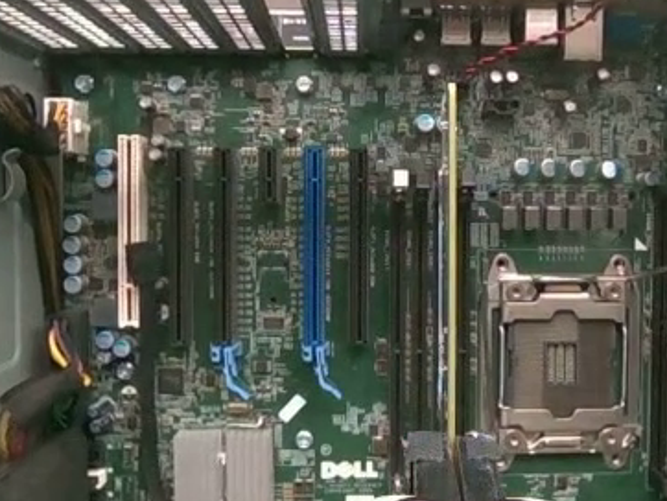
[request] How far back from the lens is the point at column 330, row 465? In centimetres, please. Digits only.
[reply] 34.4
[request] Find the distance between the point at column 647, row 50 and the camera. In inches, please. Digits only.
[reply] 13.0
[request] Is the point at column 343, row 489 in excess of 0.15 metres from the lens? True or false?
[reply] True
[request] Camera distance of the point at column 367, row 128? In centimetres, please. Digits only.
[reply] 33.7
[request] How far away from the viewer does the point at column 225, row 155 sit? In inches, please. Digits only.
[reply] 13.1
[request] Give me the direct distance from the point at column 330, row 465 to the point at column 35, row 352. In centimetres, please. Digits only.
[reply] 14.2
